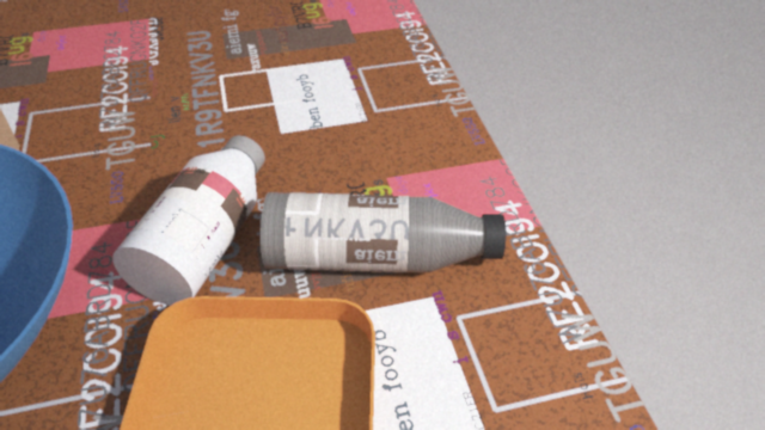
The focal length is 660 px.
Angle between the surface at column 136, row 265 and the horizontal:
90°
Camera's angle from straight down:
44°
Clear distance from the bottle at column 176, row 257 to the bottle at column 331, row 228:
1.4 centimetres
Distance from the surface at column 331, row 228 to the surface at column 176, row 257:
9.4 centimetres
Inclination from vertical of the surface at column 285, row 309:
0°
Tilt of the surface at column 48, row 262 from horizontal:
53°
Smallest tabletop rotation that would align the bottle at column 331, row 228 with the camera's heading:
89°
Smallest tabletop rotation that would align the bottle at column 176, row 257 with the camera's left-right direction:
71°
